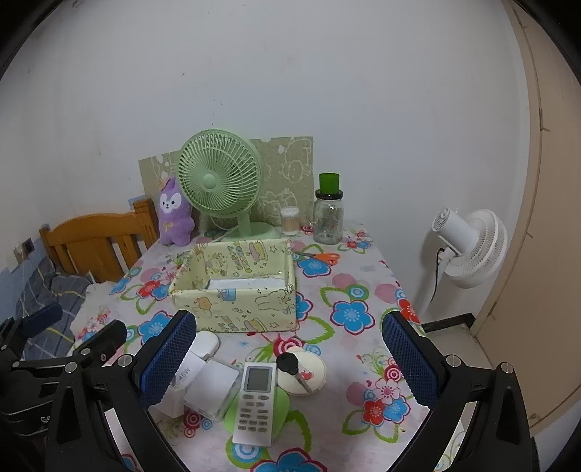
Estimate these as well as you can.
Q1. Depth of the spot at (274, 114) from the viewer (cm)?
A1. I'd say 56.6 cm.

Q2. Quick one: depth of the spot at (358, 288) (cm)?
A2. Close to 44.2 cm.

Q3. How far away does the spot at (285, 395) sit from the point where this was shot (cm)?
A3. The spot at (285, 395) sits about 25.0 cm away.

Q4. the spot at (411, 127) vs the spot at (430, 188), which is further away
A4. Looks like the spot at (430, 188).

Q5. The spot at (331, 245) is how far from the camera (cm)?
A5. That's 59.6 cm.

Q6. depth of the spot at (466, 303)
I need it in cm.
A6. About 99.0 cm from the camera.

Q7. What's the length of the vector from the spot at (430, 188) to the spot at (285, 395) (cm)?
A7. That's roughly 77.7 cm.

